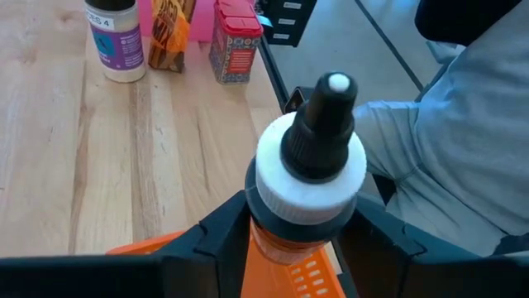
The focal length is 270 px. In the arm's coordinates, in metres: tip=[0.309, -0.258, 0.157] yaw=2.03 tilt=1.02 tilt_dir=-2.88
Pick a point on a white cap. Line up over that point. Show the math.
White cap: pixel (304, 198)
Where the gripper would land: (291, 198)
Gap right in the image ~ -0.011 m (as if seen from straight overhead; perspective puts the point's pixel right of the landing spot)
Gap up in the image ~ -0.018 m
Image right, in the arm's axes = (cos(yaw), sin(yaw)) = (cos(2.03), sin(2.03)) = (-0.443, 0.896)
Image up, in the arm's axes = (-sin(yaw), cos(yaw)) = (-0.896, -0.443)
Move = gap right * image right + gap up * image up = -0.011 * (-0.443, 0.896) + (-0.018) * (-0.896, -0.443) = (0.021, -0.002) m
Target = tip + move = (0.309, -0.258) + (0.021, -0.002) = (0.330, -0.260) m
Distance to move = sqrt(0.021**2 + (-0.002)**2) = 0.021 m
Lined up to begin with (within 0.02 m)? 0.021 >= 0.02, so no
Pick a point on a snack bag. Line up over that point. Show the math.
Snack bag: pixel (169, 34)
Where the gripper would land: (291, 198)
Gap right in the image ~ -0.095 m
Gap up in the image ~ 0.237 m
Image right, in the arm's axes = (cos(yaw), sin(yaw)) = (cos(2.03), sin(2.03)) = (-0.443, 0.896)
Image up, in the arm's axes = (-sin(yaw), cos(yaw)) = (-0.896, -0.443)
Move = gap right * image right + gap up * image up = -0.095 * (-0.443, 0.896) + 0.237 * (-0.896, -0.443) = (-0.170, -0.190) m
Target = tip + move = (0.309, -0.258) + (-0.170, -0.190) = (0.139, -0.448) m
Distance to move = sqrt((-0.170)**2 + (-0.190)**2) = 0.255 m
Lined up to begin with (within 0.02 m)? 0.255 >= 0.02, so no
